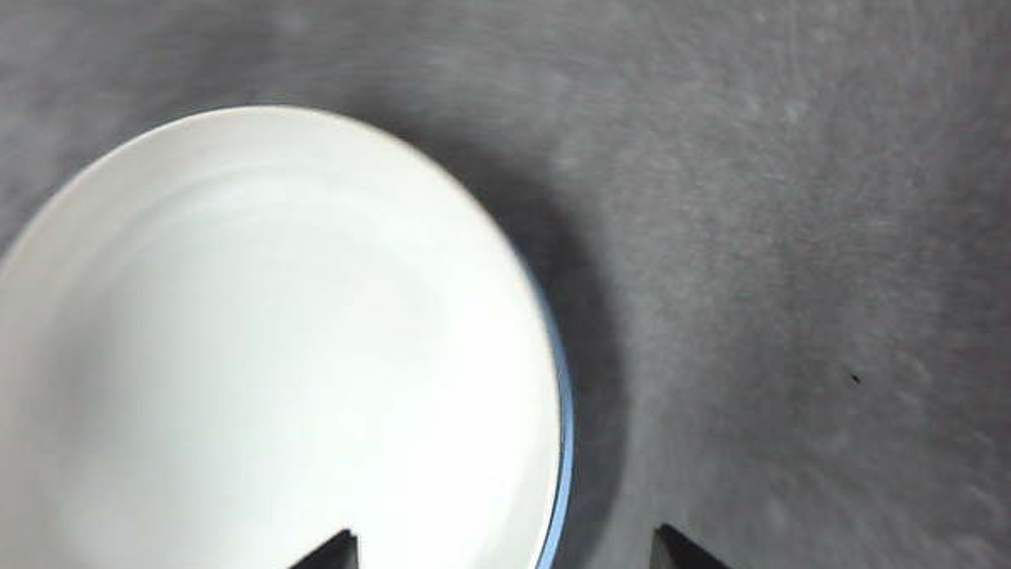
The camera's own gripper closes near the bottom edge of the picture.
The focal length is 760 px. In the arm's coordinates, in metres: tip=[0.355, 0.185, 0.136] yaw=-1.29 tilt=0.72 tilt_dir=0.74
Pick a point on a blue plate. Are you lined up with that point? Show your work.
Blue plate: at (557, 460)
Going straight down, the gripper lands at: (633, 566)
Gap right in the image ≈ -0.013 m
Gap up in the image ≈ 0.026 m
Image right, in the arm's axes = (cos(yaw), sin(yaw)) = (cos(-1.29), sin(-1.29)) = (0.277, -0.961)
Image up, in the arm's axes = (-sin(yaw), cos(yaw)) = (0.961, 0.277)
Move = gap right × image right + gap up × image up = -0.013 × (0.277, -0.961) + 0.026 × (0.961, 0.277) = (0.021, 0.020) m
Goal = tip + move = (0.355, 0.185) + (0.021, 0.020) = (0.376, 0.205) m
Distance to move = √(0.021² + 0.020²) = 0.029 m
Lined up (within 0.02 m)? 0.029 ≥ 0.02, so no
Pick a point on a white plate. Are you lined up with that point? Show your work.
White plate: at (253, 425)
Going straight down, the gripper lands at: (633, 566)
Gap right in the image ≈ -0.123 m
Gap up in the image ≈ 0.044 m
Image right, in the arm's axes = (cos(yaw), sin(yaw)) = (cos(-1.29), sin(-1.29)) = (0.277, -0.961)
Image up, in the arm's axes = (-sin(yaw), cos(yaw)) = (0.961, 0.277)
Move = gap right × image right + gap up × image up = -0.123 × (0.277, -0.961) + 0.044 × (0.961, 0.277) = (0.008, 0.130) m
Goal = tip + move = (0.355, 0.185) + (0.008, 0.130) = (0.363, 0.315) m
Distance to move = √(0.008² + 0.130²) = 0.130 m
Lined up (within 0.02 m)? 0.130 ≥ 0.02, so no
